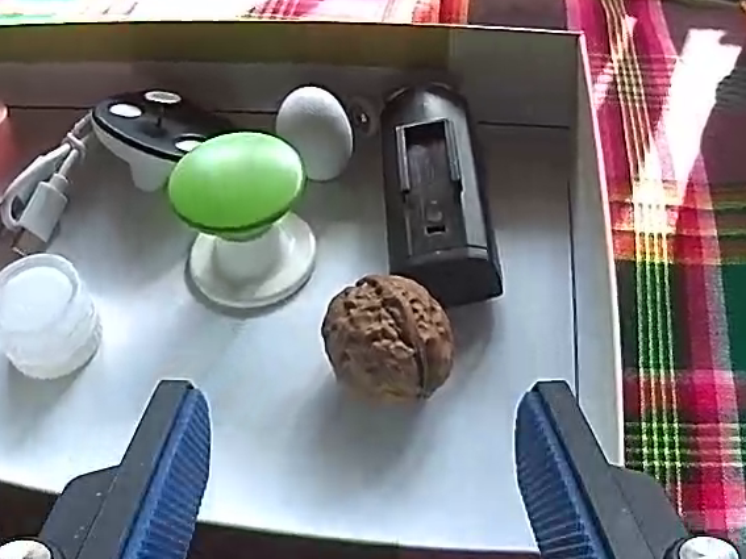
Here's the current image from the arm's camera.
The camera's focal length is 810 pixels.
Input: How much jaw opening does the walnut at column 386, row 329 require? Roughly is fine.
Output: 3 cm
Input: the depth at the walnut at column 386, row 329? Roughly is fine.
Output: 17 cm
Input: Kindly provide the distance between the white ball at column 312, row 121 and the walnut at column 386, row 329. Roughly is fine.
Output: 7 cm
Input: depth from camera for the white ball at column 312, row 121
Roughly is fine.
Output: 22 cm
